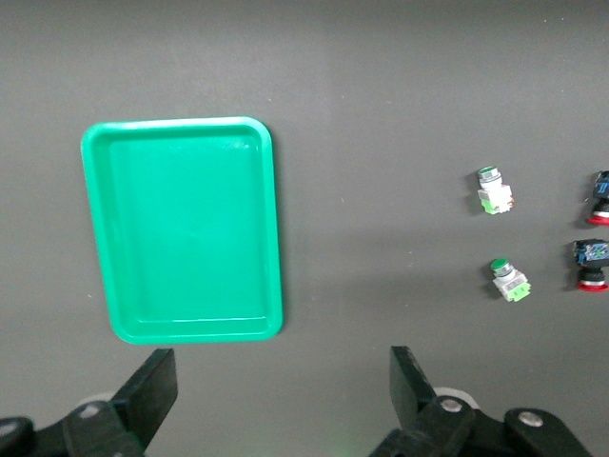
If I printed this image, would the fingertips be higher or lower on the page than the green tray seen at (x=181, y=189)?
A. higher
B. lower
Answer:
B. lower
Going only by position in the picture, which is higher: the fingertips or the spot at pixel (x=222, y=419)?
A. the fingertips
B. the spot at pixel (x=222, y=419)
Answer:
A. the fingertips
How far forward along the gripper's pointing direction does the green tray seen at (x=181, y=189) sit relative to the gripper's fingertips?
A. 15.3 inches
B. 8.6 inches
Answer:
A. 15.3 inches
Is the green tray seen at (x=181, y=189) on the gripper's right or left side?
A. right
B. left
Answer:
B. left
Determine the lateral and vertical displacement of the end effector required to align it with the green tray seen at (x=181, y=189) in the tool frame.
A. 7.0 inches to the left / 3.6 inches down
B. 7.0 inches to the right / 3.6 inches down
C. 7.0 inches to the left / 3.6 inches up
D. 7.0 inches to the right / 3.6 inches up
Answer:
C. 7.0 inches to the left / 3.6 inches up
